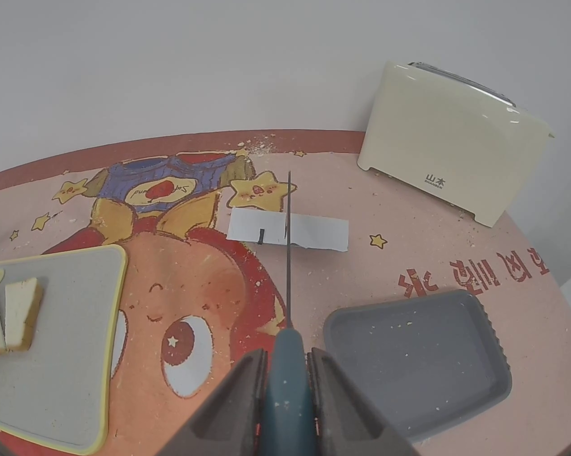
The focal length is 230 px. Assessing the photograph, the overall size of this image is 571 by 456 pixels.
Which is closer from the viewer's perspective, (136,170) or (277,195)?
(277,195)

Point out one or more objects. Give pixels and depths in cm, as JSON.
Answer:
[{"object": "shallow grey rectangular tray", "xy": [417, 356], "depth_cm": 15.9}]

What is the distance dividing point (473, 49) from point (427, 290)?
48.0cm

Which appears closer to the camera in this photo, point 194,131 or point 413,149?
point 413,149

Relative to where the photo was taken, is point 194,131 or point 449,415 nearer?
point 449,415

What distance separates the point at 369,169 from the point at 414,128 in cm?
9.6

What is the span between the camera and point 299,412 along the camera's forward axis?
2.36 inches

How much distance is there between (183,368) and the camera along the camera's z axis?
151 millimetres

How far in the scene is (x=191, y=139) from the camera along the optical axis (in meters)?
0.395

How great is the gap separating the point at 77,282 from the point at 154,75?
13.31 inches

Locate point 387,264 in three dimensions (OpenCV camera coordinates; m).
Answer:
(0.104, 0.037, 0.225)

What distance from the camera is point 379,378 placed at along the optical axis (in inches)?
5.82

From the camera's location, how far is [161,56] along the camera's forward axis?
30.0 cm

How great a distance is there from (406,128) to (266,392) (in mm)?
319

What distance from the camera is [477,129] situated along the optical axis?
0.706 feet

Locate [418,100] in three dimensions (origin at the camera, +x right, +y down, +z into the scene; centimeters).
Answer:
(16.2, -15.8, 24.1)

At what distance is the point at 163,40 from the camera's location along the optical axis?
282mm

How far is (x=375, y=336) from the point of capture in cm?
17.1
